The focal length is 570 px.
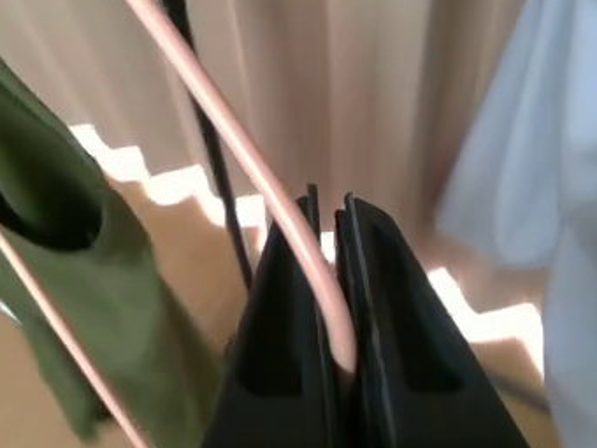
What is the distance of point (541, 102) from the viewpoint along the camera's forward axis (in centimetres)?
53.7

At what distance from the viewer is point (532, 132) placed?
0.565m

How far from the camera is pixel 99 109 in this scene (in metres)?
1.119

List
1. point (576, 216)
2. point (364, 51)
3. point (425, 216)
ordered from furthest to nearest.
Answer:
point (425, 216), point (364, 51), point (576, 216)

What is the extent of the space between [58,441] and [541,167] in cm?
100.2

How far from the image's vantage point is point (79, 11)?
0.876 m

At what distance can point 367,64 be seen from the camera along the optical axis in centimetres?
72.0

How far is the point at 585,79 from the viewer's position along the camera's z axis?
1.502ft

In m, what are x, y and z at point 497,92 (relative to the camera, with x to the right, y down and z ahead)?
(0.217, -0.143, 0.628)

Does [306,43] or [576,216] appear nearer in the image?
[576,216]

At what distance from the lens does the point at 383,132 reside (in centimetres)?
78.1

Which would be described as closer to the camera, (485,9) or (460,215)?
(485,9)

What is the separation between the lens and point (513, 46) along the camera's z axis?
56.8 cm

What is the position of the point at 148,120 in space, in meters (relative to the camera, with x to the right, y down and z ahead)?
(-0.281, -0.194, 1.074)

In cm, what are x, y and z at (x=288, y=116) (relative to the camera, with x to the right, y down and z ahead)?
(-1.5, -17.0, 91.9)

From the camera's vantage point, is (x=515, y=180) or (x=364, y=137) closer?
(x=515, y=180)

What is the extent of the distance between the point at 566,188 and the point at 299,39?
1.358 ft

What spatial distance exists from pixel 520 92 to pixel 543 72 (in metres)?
0.054

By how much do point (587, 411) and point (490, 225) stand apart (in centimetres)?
26.8

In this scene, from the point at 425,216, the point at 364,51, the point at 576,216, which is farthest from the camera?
the point at 425,216

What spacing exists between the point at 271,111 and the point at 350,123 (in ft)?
0.450

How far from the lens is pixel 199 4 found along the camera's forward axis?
759 mm

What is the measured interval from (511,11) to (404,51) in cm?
11.4
